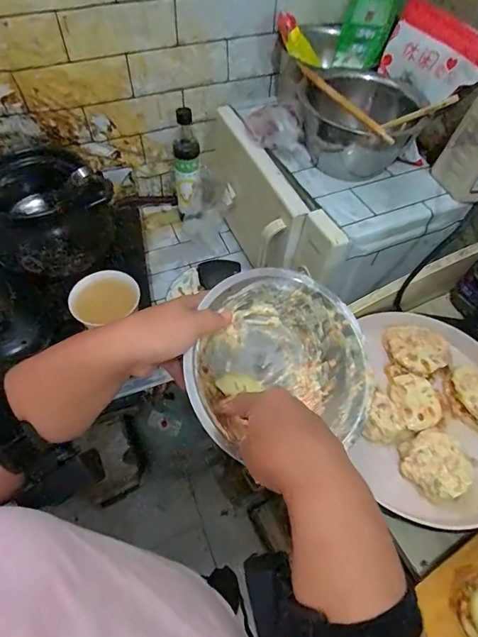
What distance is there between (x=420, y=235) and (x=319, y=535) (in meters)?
0.57

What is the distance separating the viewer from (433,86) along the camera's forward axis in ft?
2.16

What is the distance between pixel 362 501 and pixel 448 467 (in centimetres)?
23.8

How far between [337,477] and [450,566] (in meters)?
0.27

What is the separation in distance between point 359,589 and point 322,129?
61.6 centimetres

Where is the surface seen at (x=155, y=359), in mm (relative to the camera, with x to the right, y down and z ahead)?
(-76, 37, 366)

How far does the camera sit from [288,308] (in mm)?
485

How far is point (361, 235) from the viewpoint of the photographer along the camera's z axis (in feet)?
2.04

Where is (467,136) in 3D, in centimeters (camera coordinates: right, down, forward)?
(35.4, -28.2, 62.4)

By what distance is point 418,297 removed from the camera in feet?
2.08

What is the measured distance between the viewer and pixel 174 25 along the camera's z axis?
0.71 m

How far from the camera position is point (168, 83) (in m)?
0.78

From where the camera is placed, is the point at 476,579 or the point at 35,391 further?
the point at 476,579

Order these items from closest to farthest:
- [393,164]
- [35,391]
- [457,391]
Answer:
[35,391]
[457,391]
[393,164]

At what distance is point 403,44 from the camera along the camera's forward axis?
2.186ft

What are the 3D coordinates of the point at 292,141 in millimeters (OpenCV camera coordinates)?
(88, -290, 661)

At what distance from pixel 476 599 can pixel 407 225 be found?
50.2 cm

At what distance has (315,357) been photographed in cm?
49.7

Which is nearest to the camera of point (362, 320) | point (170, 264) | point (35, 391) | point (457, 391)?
point (35, 391)

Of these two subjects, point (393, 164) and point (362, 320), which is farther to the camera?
point (393, 164)

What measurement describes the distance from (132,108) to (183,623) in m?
0.82

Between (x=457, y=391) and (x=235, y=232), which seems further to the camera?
(x=235, y=232)

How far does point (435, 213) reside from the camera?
669 mm
